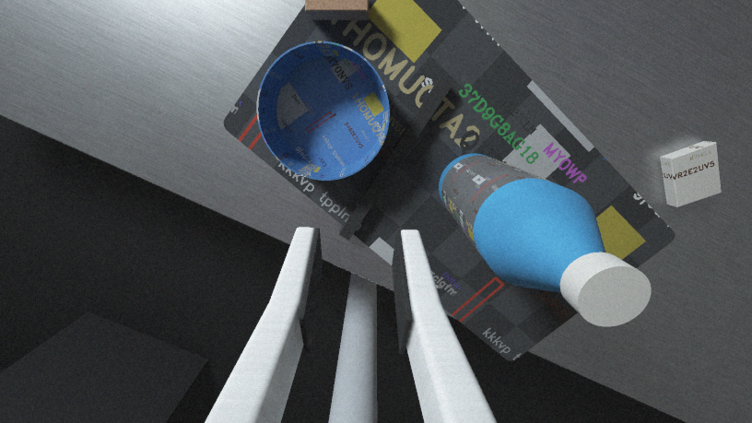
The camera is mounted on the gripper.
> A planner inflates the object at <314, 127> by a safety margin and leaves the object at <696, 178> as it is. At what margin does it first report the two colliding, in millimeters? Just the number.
282
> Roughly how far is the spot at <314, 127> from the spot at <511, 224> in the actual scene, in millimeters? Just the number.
211
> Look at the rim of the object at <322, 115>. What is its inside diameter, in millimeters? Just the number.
114
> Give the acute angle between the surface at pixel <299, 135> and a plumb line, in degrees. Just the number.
90
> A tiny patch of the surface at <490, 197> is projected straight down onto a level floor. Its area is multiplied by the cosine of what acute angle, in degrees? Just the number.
90
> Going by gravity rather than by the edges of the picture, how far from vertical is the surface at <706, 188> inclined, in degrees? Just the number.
90
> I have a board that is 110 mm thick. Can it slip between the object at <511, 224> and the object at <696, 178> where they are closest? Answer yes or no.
yes
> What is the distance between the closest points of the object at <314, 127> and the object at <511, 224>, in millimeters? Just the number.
73
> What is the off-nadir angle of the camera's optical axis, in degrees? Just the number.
19
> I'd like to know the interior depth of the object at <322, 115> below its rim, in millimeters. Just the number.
42
